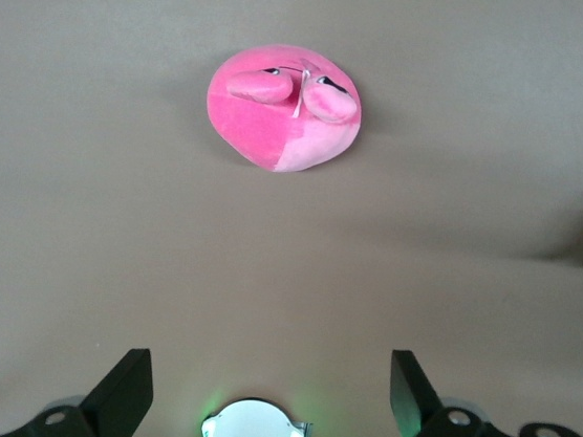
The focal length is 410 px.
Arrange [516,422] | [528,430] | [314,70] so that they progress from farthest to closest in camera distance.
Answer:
[516,422] → [314,70] → [528,430]

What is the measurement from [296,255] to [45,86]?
1.400ft

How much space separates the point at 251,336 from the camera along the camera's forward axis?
66.9 centimetres

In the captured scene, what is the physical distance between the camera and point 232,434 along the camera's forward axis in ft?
2.242

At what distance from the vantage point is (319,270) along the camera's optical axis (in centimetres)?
62.5

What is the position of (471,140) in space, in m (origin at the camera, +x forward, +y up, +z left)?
(0.554, 0.107, -0.248)

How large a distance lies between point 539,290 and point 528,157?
0.692ft

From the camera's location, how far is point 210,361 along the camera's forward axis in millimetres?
688

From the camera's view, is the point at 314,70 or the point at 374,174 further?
the point at 374,174

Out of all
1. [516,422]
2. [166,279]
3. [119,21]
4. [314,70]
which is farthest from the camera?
[516,422]

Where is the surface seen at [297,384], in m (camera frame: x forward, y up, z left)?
(0.691, -0.284, -0.010)

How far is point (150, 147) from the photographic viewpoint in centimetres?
58.4

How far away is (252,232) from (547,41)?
470 mm

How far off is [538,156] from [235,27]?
1.466 ft

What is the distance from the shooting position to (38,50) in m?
0.554

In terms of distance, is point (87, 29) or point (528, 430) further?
point (87, 29)

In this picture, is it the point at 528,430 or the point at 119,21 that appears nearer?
the point at 528,430

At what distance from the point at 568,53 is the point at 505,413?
574mm

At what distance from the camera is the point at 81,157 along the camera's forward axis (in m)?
0.595

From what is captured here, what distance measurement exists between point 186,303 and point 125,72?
0.355 metres

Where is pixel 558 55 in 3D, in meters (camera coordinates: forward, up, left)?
(0.516, 0.211, -0.344)

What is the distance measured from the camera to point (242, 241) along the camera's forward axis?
619 mm

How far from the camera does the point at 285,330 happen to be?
25.99 inches
